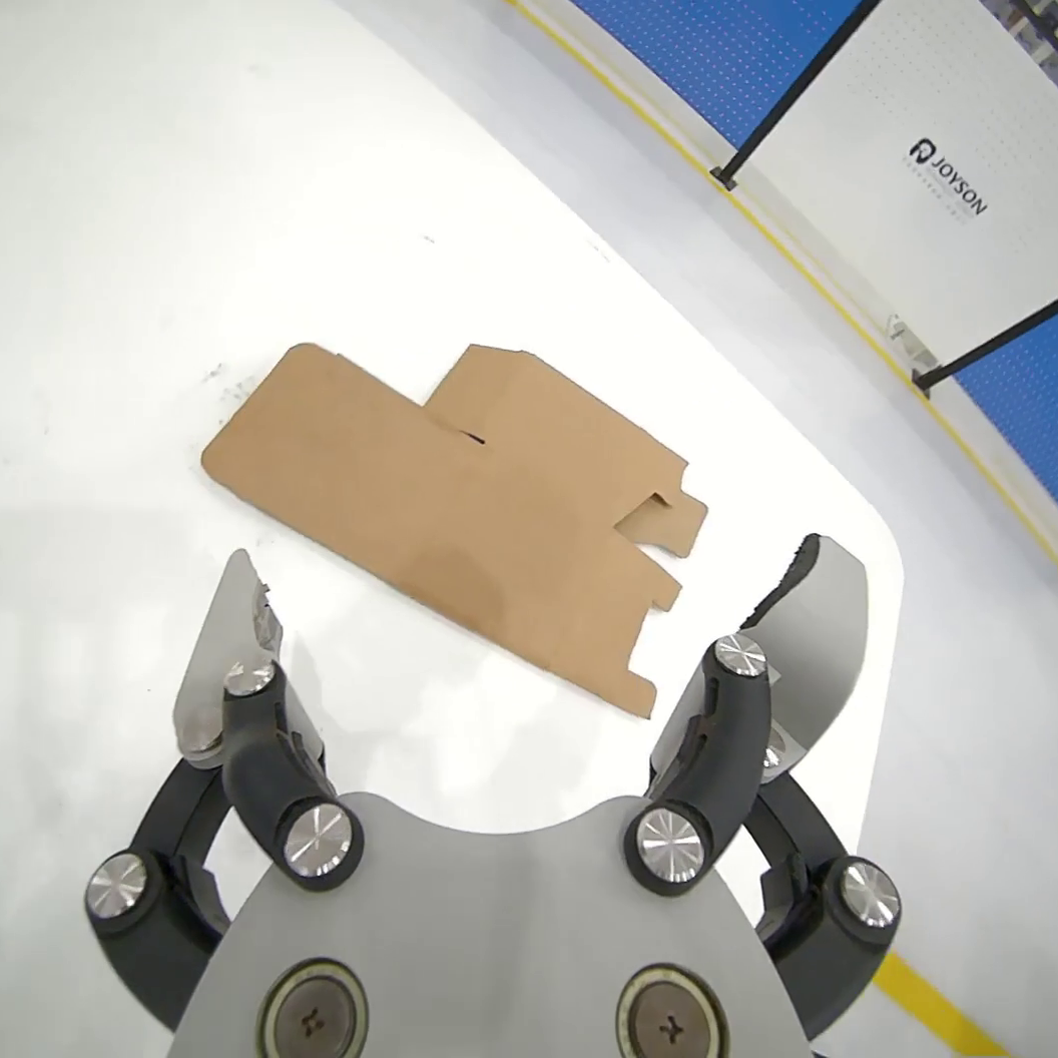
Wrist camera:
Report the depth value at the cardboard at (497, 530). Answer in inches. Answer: 9.4
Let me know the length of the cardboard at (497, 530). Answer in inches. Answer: 9.2
